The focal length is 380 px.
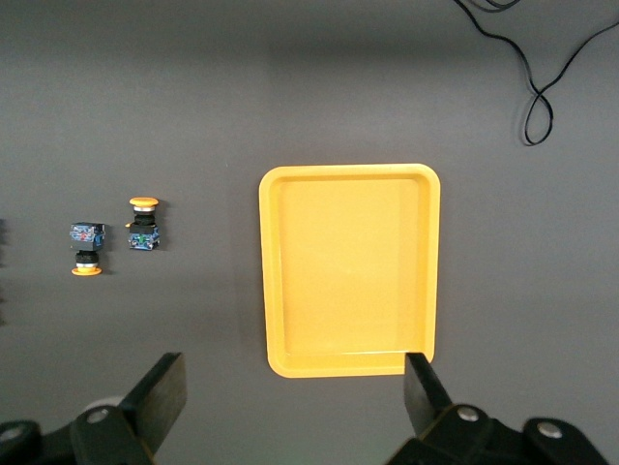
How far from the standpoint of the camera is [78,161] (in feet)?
1.85

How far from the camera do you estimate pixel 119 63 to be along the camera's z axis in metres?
0.54

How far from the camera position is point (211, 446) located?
0.66 metres

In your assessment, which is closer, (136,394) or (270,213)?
(136,394)

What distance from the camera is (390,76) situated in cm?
54.6

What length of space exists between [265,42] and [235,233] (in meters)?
0.29

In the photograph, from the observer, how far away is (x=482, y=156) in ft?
1.86

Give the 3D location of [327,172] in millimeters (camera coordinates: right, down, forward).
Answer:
(22, -88, 539)

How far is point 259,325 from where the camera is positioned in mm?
615

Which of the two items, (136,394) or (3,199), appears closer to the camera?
(136,394)

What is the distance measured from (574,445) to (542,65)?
610 mm

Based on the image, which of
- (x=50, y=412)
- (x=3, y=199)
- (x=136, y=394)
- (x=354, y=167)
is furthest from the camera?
(x=50, y=412)

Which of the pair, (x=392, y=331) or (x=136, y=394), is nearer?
(x=136, y=394)

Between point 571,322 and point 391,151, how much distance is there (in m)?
0.42

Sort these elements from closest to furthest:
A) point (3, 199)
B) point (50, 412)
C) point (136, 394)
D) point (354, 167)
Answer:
point (136, 394), point (354, 167), point (3, 199), point (50, 412)

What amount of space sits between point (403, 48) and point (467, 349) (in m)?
0.49

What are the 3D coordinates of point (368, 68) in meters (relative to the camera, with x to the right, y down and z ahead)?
(0.083, -0.242, 0.544)

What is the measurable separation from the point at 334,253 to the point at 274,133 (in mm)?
205

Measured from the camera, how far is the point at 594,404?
648mm

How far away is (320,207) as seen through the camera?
576 millimetres

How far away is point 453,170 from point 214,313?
441 mm

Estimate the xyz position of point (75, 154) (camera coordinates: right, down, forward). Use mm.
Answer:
(-359, -120, 563)

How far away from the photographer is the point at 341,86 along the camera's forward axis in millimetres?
548
